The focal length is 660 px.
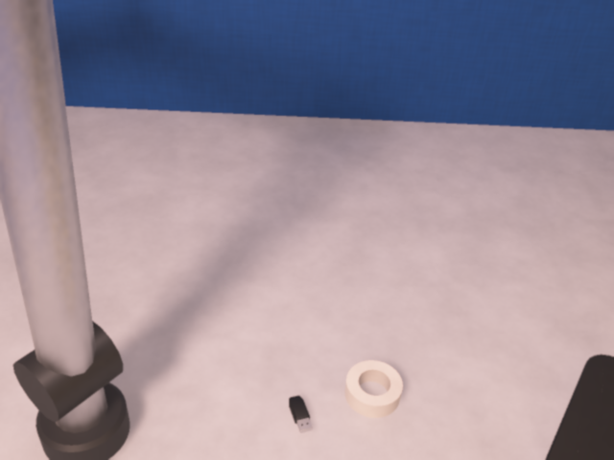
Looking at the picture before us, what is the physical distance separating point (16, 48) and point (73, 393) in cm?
29.8

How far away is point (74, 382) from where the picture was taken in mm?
522

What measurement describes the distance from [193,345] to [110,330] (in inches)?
3.66

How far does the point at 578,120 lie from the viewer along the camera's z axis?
3.607ft

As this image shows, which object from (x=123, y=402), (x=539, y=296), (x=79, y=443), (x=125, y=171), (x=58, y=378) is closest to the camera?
(x=58, y=378)

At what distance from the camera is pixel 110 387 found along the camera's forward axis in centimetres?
60.8

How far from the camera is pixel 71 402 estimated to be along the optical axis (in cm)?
52.4

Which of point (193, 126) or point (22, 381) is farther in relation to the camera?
point (193, 126)

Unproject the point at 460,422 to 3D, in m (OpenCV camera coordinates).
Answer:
(0.149, 0.187, 0.639)

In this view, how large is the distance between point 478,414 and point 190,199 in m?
0.471

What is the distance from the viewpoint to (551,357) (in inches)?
27.91

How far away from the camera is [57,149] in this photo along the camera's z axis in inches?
15.06

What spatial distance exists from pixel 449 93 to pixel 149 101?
49.2 centimetres

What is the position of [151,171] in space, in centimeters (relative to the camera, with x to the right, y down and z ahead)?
(-22.6, -8.5, 94.9)

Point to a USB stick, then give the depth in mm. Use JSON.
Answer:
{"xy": [300, 413], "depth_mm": 626}

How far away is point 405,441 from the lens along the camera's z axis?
0.619 m

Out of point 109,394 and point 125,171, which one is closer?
point 109,394

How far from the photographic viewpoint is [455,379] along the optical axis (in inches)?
26.72
